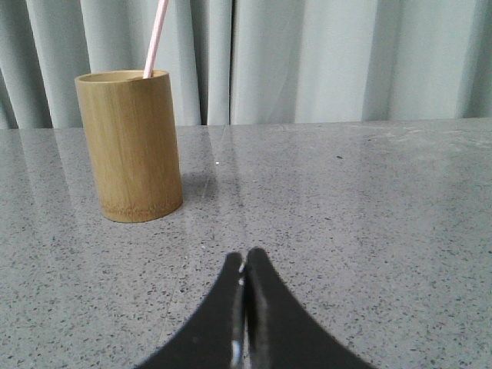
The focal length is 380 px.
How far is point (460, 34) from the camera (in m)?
0.629
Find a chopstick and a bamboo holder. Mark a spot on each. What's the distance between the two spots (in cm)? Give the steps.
Chopstick: at (154, 39), depth ≈ 36.8 cm
Bamboo holder: at (131, 147), depth ≈ 32.0 cm
Gap in the image plane ≈ 10.8 cm
Depth gap = 36.8 − 32.0 = 4.8 cm
Straight-line distance = √(gap in the image plane² + depth gap²) = √(10.8² + 4.8²) = 11.8 cm
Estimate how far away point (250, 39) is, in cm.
62.9
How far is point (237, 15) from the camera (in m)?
0.622
